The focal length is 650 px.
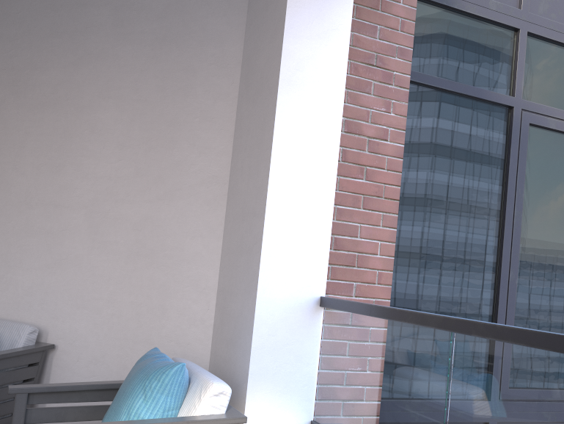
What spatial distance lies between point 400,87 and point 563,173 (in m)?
1.52

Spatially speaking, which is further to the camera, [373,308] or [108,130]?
[108,130]

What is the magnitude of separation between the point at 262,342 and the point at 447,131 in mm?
1724

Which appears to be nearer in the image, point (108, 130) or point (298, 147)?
point (298, 147)

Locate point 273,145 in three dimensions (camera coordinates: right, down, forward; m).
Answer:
(-0.04, -0.31, 3.04)

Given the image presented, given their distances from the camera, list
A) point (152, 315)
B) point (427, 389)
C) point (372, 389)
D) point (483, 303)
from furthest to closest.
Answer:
point (483, 303) > point (152, 315) > point (372, 389) > point (427, 389)

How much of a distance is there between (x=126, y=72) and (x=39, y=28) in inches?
29.7

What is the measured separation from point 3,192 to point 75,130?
64 centimetres

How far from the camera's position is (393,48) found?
3327 millimetres

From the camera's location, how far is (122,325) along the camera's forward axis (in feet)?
12.1

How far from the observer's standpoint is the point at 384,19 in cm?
331

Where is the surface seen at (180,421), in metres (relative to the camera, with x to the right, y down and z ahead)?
(-0.36, 0.75, 2.31)

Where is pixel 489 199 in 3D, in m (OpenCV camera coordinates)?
(1.26, -0.08, 3.92)

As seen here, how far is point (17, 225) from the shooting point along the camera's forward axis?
406cm

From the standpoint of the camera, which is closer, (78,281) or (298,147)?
(298,147)

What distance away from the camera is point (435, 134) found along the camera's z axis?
3778 mm

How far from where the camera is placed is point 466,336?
2.14 meters

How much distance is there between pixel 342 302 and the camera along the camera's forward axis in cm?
289

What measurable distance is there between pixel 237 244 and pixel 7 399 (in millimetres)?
1565

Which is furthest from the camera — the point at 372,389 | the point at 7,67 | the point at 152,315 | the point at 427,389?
the point at 7,67

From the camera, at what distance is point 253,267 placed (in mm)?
3052

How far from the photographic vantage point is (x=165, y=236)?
3.66 metres

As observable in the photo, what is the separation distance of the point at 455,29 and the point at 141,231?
2.19 metres
